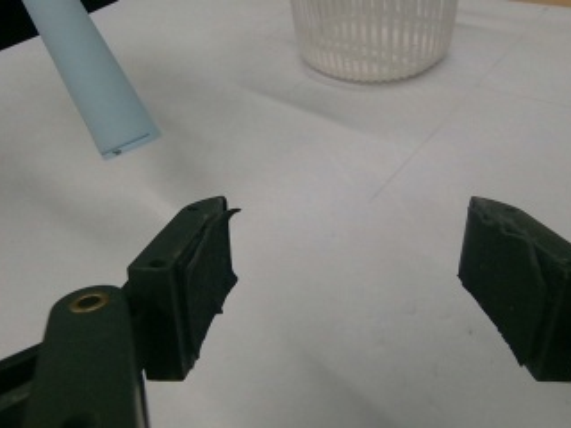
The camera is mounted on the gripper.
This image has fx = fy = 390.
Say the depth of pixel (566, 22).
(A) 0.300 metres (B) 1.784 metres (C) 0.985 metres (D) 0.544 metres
A
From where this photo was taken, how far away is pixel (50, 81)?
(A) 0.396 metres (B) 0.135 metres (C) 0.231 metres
A
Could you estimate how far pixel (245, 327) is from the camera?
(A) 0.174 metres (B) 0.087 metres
A
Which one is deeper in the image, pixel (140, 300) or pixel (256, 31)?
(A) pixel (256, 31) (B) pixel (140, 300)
A
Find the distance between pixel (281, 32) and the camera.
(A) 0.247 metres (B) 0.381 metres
B
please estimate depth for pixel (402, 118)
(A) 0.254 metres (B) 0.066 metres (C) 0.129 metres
A
